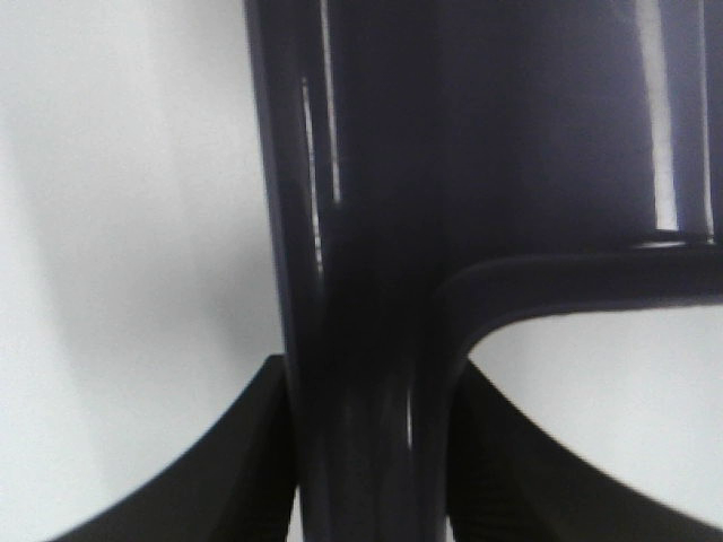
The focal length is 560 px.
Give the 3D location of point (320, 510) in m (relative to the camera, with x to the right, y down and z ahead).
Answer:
(-0.009, 0.058, 0.122)

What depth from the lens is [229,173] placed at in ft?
0.495

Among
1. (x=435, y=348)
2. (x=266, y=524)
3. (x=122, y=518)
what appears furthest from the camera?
(x=435, y=348)

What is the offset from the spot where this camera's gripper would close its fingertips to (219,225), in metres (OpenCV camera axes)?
(-0.039, -0.038, 0.034)

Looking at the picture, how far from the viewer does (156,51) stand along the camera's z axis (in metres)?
0.141

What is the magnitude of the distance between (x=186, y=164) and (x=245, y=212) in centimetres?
2.0

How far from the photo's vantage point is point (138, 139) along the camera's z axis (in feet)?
0.483

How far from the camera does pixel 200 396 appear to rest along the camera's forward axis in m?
0.169

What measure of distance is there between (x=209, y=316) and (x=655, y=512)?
0.125 m

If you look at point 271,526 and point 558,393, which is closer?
point 271,526

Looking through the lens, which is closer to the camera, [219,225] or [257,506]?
[257,506]

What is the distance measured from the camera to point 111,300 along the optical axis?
159 mm

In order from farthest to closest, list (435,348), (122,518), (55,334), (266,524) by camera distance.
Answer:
(55,334) → (435,348) → (266,524) → (122,518)

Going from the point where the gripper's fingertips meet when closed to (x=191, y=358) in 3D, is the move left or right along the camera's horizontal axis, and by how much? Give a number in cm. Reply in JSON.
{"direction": "left", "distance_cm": 4.9}

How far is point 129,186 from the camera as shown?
0.151 m

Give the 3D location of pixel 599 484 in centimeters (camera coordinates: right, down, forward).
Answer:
(3.0, 3.0, 7.0)

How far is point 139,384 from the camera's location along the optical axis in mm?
166

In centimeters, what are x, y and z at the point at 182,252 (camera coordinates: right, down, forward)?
(-4.9, 0.2, 15.6)

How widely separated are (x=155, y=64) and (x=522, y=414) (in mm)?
119

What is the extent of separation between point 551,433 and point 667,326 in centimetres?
4.8

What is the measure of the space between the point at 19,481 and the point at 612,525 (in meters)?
0.179

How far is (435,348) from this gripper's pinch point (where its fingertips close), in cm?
2.0

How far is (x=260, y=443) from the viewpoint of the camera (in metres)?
0.087

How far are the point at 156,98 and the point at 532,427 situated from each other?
0.118 m

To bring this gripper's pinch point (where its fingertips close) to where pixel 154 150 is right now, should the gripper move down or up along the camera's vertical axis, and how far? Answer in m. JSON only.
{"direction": "up", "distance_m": 0.057}

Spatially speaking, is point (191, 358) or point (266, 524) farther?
point (191, 358)

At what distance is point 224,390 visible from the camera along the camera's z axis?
16.8cm
